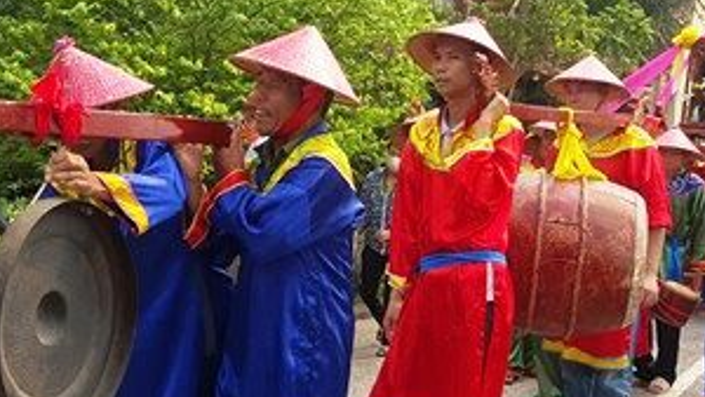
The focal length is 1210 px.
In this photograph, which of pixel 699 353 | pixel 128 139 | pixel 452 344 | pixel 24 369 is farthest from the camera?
pixel 699 353

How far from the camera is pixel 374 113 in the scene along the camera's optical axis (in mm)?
9848

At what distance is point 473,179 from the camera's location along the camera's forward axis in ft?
14.6

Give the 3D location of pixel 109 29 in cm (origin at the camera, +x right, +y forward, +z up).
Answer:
(-164, 823, 114)

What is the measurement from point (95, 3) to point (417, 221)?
14.6 ft

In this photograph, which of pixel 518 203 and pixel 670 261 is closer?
pixel 518 203

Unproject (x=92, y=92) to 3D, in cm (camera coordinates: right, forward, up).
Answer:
(-72, 341, 30)

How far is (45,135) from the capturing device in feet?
10.2

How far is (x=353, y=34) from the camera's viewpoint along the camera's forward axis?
9.58 meters

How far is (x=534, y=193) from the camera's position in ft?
16.9

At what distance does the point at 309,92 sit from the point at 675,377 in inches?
237

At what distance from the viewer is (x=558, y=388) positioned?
286 inches

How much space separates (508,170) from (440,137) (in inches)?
11.3

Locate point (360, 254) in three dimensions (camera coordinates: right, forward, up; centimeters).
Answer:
(7, 1055, -49)

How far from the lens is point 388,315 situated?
4780 millimetres

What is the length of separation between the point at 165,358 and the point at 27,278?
0.89 metres

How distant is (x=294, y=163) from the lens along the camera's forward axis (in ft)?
12.1

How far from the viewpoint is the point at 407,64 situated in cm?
1028

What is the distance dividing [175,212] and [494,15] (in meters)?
14.4

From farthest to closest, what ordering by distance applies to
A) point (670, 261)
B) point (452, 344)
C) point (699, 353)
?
1. point (699, 353)
2. point (670, 261)
3. point (452, 344)

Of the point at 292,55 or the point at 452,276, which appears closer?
the point at 292,55

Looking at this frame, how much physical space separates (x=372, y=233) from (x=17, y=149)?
278 cm

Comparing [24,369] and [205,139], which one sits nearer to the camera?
[24,369]
